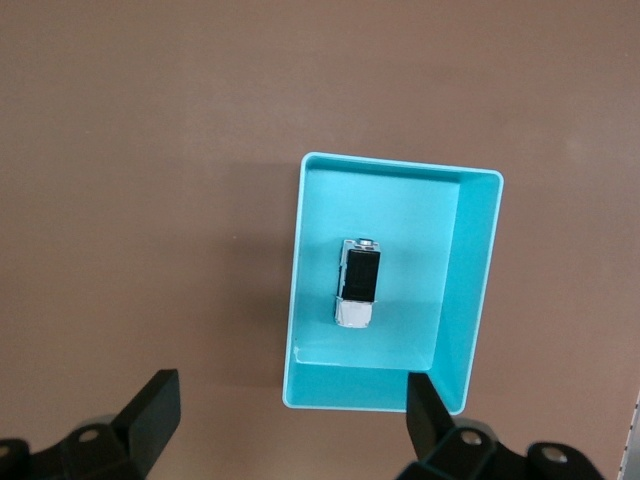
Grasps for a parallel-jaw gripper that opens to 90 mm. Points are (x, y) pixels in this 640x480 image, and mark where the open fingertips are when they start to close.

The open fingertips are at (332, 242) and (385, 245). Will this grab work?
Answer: No

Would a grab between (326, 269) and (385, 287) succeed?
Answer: Yes

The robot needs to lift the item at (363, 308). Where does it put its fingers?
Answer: [[332, 280], [378, 285]]

